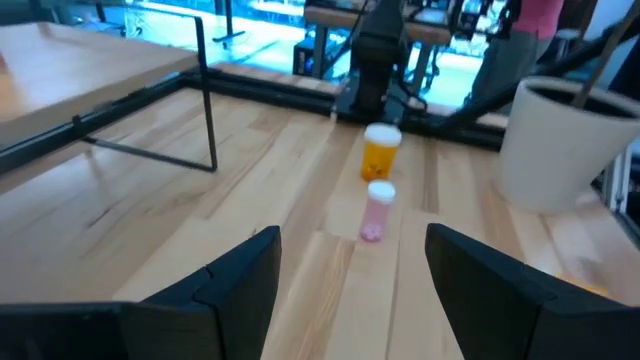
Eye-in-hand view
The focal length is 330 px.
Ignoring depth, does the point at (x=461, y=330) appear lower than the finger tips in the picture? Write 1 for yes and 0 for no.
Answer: 1.
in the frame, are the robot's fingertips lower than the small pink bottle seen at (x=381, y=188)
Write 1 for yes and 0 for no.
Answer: 1.
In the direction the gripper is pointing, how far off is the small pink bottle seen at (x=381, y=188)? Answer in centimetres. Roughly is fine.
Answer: 20 centimetres.
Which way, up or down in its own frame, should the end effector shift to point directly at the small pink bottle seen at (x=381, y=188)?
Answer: Down.
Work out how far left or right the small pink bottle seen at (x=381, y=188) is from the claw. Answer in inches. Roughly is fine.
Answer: Right: 2 inches.
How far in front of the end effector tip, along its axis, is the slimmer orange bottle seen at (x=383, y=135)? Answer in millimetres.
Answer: 303 millimetres.
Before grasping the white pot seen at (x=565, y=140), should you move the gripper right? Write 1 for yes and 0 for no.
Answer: 1
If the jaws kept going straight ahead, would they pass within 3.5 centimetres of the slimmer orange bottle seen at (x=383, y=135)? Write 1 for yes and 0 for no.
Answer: 0
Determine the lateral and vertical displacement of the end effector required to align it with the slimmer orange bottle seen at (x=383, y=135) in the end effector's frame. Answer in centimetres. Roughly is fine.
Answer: Right: 6 centimetres, down: 3 centimetres.
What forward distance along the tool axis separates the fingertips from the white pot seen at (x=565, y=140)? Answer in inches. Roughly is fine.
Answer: 10 inches.
